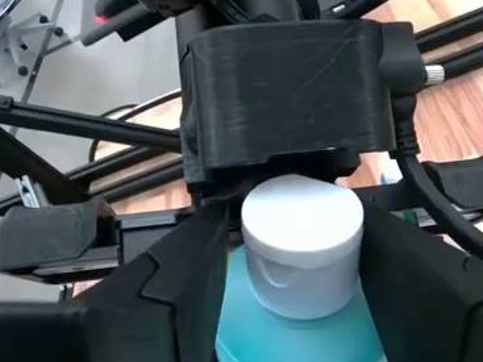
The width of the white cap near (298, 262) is 2.5cm.
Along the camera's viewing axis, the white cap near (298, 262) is 8.9cm out.
